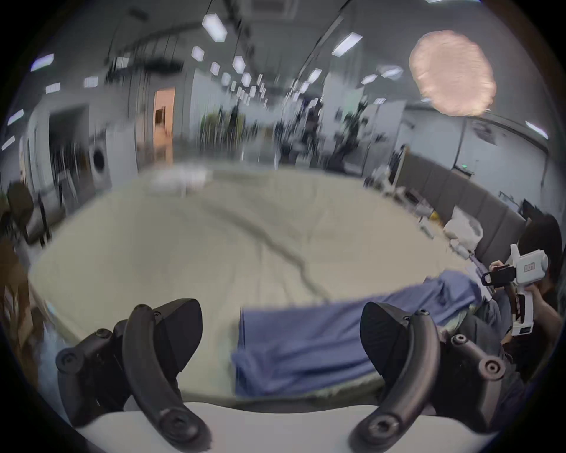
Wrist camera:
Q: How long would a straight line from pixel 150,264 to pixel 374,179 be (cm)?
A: 126.4cm
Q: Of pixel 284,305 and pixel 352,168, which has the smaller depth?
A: pixel 284,305
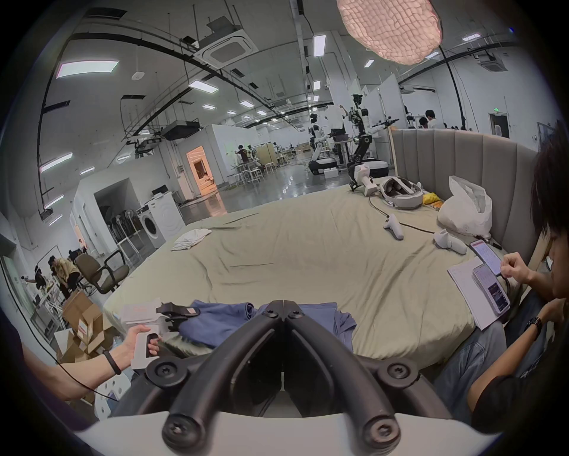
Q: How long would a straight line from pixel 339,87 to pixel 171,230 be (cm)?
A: 665.1cm
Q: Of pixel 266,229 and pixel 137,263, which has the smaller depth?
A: pixel 266,229
